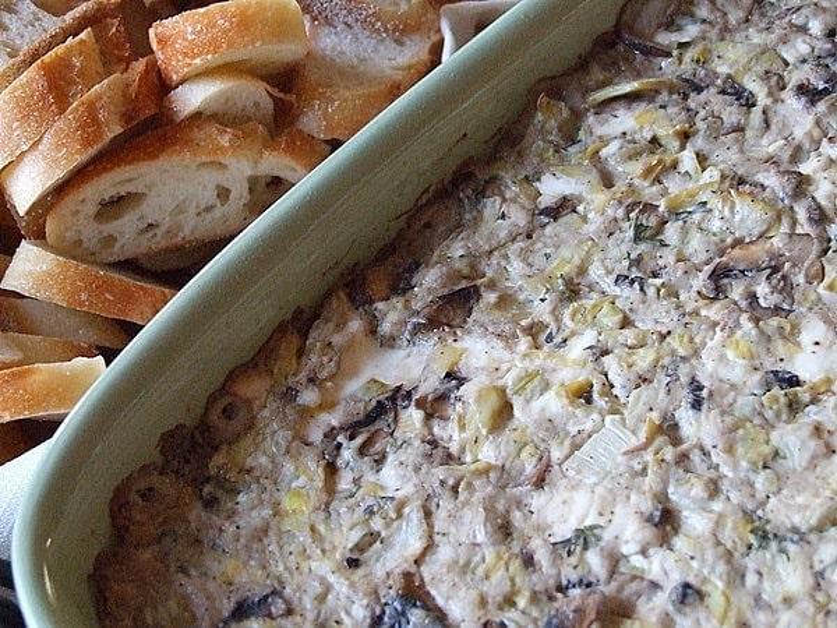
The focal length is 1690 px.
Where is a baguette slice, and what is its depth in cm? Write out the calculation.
Pixel: (177, 189)
Opposite edges: (46, 230), (322, 144)
Apparent size = √((322 − 46)² + (230 − 144)²) = 289 px
Physical size ≈ 8.1 cm
Depth = focal length × physical size ÷ apparent size = 1690 × 8.1 ÷ 289 = 47.4 cm
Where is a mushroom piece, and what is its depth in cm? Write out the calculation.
Pixel: (765, 272)
Opposite edges: (703, 290), (818, 257)
Apparent size = √((818 − 703)² + (290 − 257)²) = 120 px
Physical size ≈ 2.9 cm
Depth = focal length × physical size ÷ apparent size = 1690 × 2.9 ÷ 120 = 40.8 cm
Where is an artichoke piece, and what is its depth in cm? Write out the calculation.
Pixel: (634, 90)
Opposite edges: (587, 96), (681, 81)
Apparent size = √((681 − 587)² + (96 − 81)²) = 95 px
Physical size ≈ 2.5 cm
Depth = focal length × physical size ÷ apparent size = 1690 × 2.5 ÷ 95 = 44.5 cm
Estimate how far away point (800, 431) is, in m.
0.376
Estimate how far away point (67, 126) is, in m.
0.455
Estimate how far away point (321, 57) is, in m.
0.497
